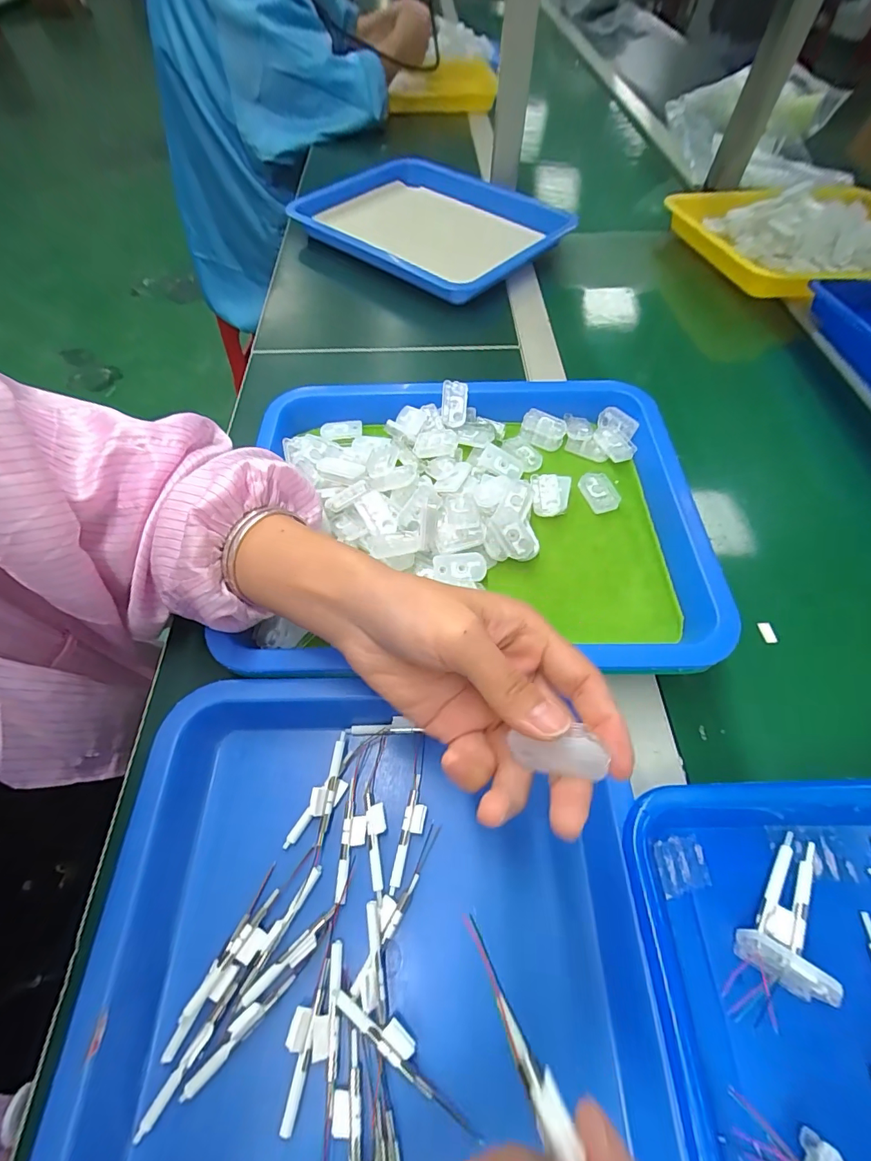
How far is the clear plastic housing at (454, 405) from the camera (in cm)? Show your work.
Edge pixels: (456, 381), (453, 429)
True size ≈ 4.2 cm
Apparent size = √((456 - 453)² + (429 - 381)²) = 48 px
Focal length ≈ 440 px
Depth = focal length · true size / apparent size = 440 · 4.2 / 48 = 38.5 cm
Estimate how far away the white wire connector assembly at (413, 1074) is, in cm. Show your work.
Edge pixels: (337, 995), (471, 1138)
True size ≈ 8.9 cm
Apparent size = √((471 - 337)² + (1138 - 995)²) = 196 px
Depth = focal length · true size / apparent size = 440 · 8.9 / 196 = 20.0 cm
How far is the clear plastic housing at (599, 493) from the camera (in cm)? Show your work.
Edge pixels: (586, 472), (610, 512)
True size ≈ 3.7 cm
Apparent size = √((610 - 586)² + (512 - 472)²) = 47 px
Depth = focal length · true size / apparent size = 440 · 3.7 / 47 = 34.6 cm
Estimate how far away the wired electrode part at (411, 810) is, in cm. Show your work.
Edge pixels: (424, 743), (392, 898)
True size ≈ 9.1 cm
Apparent size = √((424 - 392)² + (898 - 743)²) = 158 px
Depth = focal length · true size / apparent size = 440 · 9.1 / 158 = 25.3 cm
